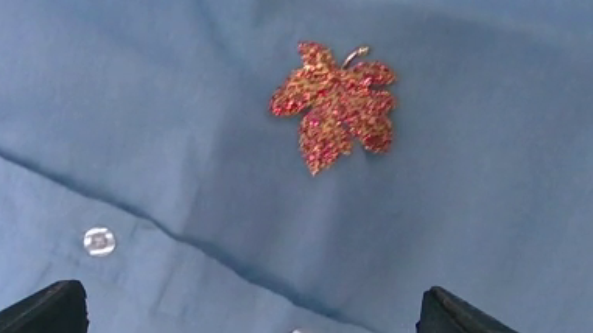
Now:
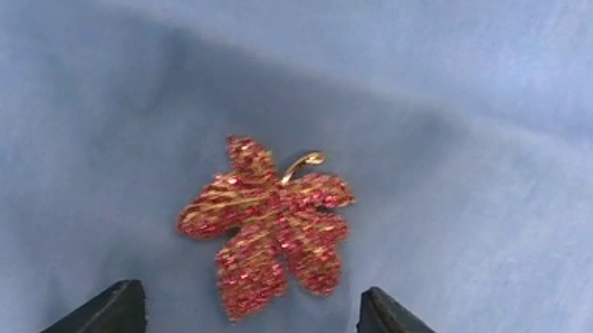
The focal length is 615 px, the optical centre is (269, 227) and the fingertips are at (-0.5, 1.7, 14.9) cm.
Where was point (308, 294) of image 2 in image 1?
[368, 152]
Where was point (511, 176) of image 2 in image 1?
[525, 61]
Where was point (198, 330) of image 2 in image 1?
[286, 180]
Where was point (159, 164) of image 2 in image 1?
[258, 61]
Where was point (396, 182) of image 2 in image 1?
[430, 66]
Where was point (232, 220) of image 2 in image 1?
[307, 101]
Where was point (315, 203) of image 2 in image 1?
[367, 85]
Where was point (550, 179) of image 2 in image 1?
[560, 63]
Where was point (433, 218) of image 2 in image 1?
[463, 94]
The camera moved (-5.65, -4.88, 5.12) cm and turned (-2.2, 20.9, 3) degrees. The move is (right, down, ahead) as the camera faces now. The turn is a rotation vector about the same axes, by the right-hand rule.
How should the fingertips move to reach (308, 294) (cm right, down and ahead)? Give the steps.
In image 1: (368, 152)
Lens distortion: small
Corrected for the turn = (368, 152) rotated by (2.2, -20.9, -3) degrees = (136, 128)
Shift in x = 136 − 308 = -172 px
Pixels from centre = 136 − 269 = -133 px
Depth = (focal length × move right − pixels from centre × move ahead) ÷ shift = (615 × (-5.65) − (-133) × 5.12) ÷ (-172) = (-3474.75 − (-680.96)) ÷ (-172) = -2793.79 ÷ (-172) = 16.2 cm
Right of the camera = (x − centre x) × depth ÷ focal length = (308 − 269) × 16.2 ÷ 615 = 1.0 cm
Down from the camera = (y − centre y) × depth ÷ focal length = (294 − 227) × 16.2 ÷ 615 = 1.8 cm
Offset = (right, down, depth) − fingertips = (1.0, 1.8, 16.2) − (-0.5, 1.7, 14.9) = (1.5, 0.1, 1.3) cm
Between the fingers? maybe
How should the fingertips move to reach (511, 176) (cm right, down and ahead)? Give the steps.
In image 1: (525, 61)
Lens distortion: small
Corrected for the turn = (525, 61) rotated by (2.2, -20.9, -3) degrees = (280, 42)
Shift in x = 280 − 511 = -231 px
Pixels from centre = 280 − 269 = 11 px
Depth = (focal length × move right − pixels from centre × move ahead) ÷ shift = (615 × (-5.65) − 11 × 5.12) ÷ (-231) = (-3474.75 − 56.32) ÷ (-231) = -3531.07 ÷ (-231) = 15.3 cm
Right of the camera = (x − centre x) × depth ÷ focal length = (511 − 269) × 15.3 ÷ 615 = 6.0 cm
Down from the camera = (y − centre y) × depth ÷ focal length = (176 − 227) × 15.3 ÷ 615 = -1.3 cm
Offset = (right, down, depth) − fingertips = (6.0, -1.3, 15.3) − (-0.5, 1.7, 14.9) = (6.5, -3.0, 0.4) cm
Between the fingers? no
